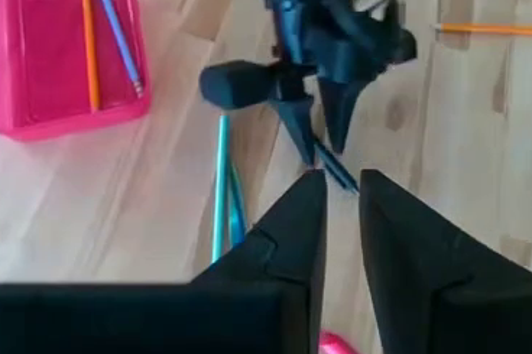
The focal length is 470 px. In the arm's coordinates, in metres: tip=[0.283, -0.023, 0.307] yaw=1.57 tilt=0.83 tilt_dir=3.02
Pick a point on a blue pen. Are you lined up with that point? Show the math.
Blue pen: pixel (116, 26)
Where the gripper would land if it went straight down: (273, 309)
Error right in the picture ≈ -0.167 m
Error up in the picture ≈ 0.261 m
Picture right, in the arm's axes = (cos(yaw), sin(yaw)) = (cos(1.57), sin(1.57)) = (0.001, 1.000)
Picture up, in the arm's axes = (-sin(yaw), cos(yaw)) = (-1.000, 0.001)
Move = error right * picture right + error up * picture up = -0.167 * (0.001, 1.000) + 0.261 * (-1.000, 0.001) = (-0.261, -0.167) m
New position = tip + move = (0.283, -0.023) + (-0.261, -0.167) = (0.022, -0.190) m
Length of the move = sqrt((-0.261)^2 + (-0.167)^2) = 0.310 m
Lined up (within 0.02 m)? 0.310 >= 0.02, so no
